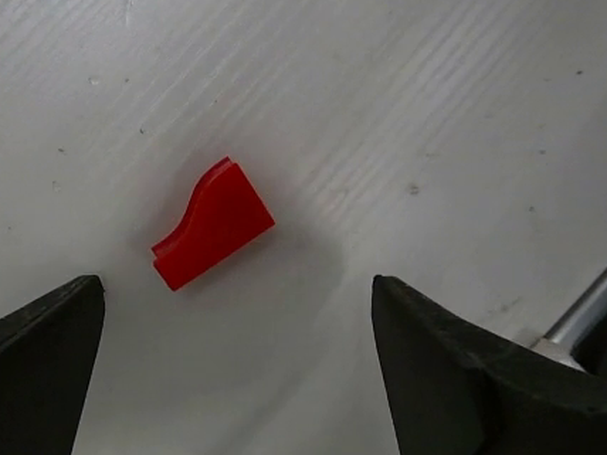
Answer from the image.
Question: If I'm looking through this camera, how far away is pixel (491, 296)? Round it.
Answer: approx. 18 cm

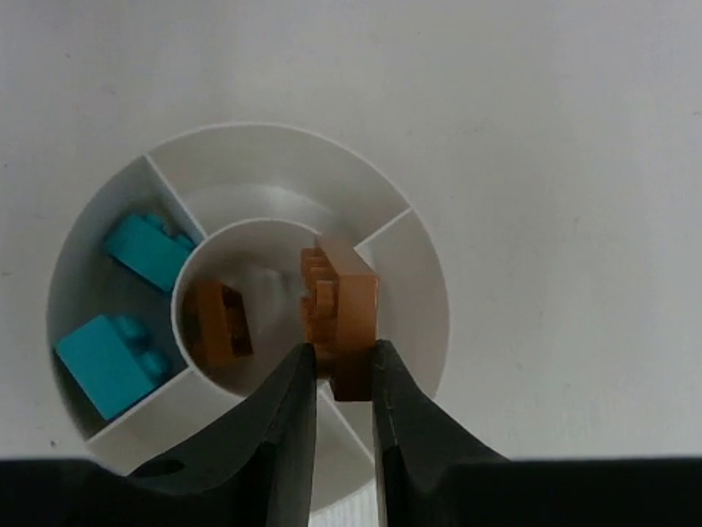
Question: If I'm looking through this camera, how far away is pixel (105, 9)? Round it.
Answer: approx. 31 cm

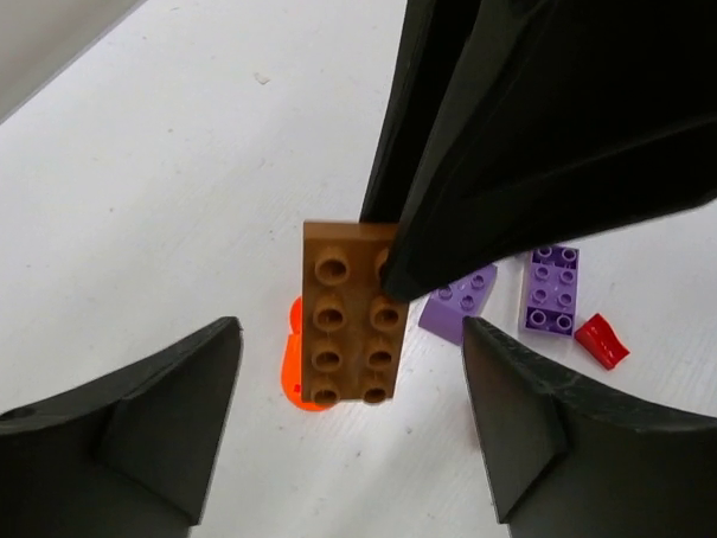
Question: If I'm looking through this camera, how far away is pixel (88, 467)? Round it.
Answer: approx. 7 cm

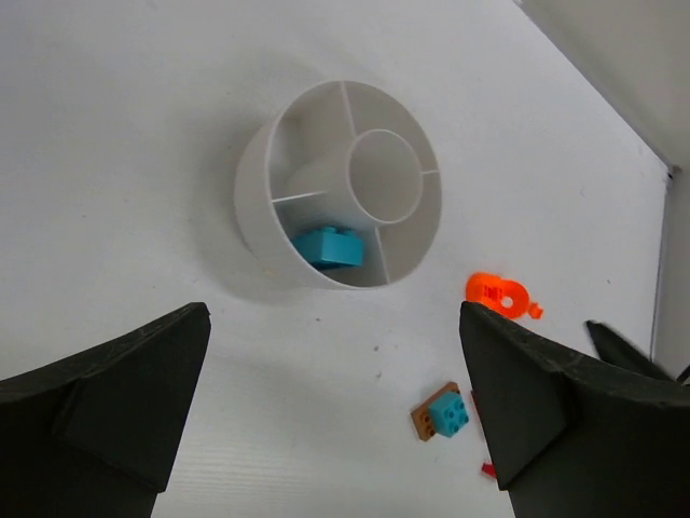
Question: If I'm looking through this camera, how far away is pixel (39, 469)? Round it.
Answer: approx. 7 cm

